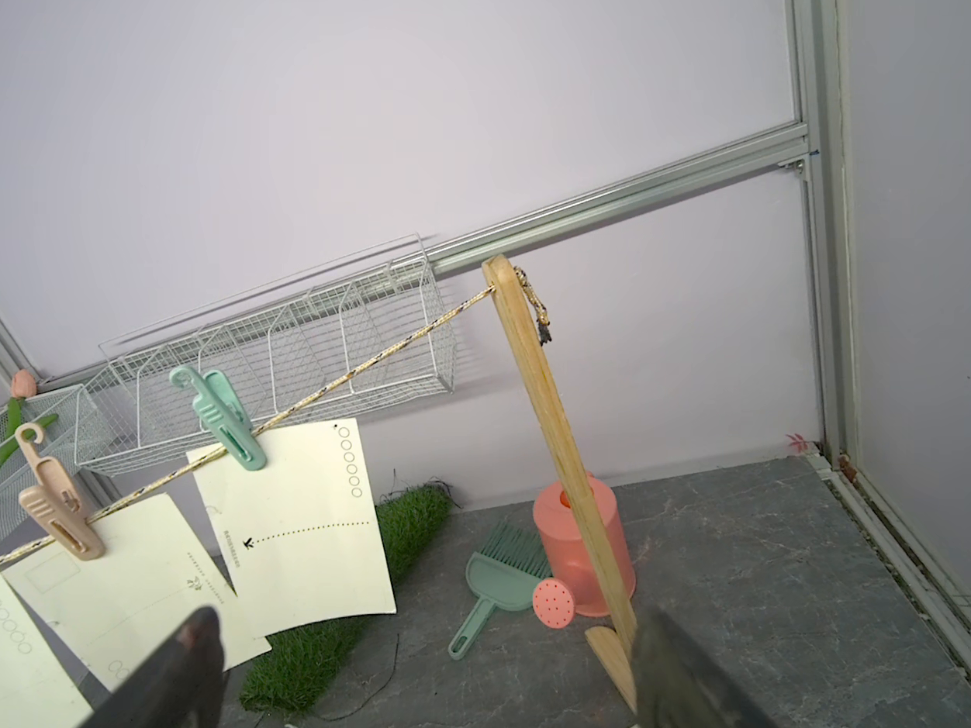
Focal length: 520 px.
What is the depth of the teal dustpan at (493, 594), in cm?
69.6
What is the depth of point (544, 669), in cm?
58.1
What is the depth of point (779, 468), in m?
0.70
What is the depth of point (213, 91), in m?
0.65
